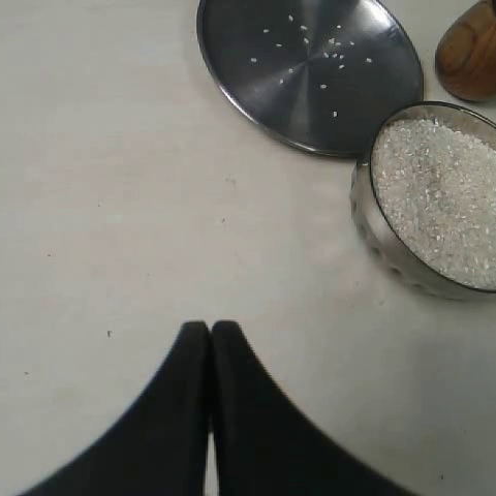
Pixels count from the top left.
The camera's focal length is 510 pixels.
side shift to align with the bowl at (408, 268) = right by 13cm
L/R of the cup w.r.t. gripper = right
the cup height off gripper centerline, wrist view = up by 6cm
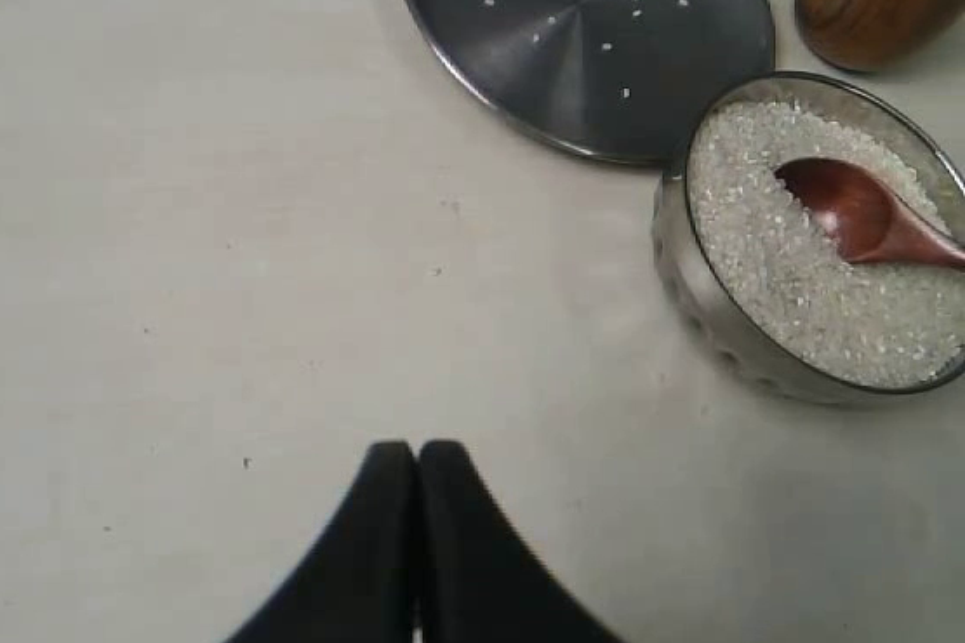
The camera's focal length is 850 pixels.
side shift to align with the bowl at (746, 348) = right by 12cm
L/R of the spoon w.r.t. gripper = right
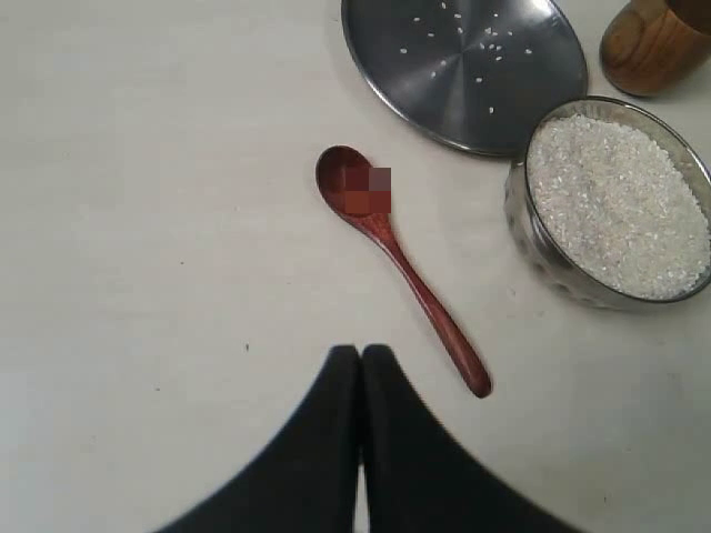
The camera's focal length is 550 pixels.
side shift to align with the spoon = left by 1cm
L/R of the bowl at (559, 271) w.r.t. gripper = right
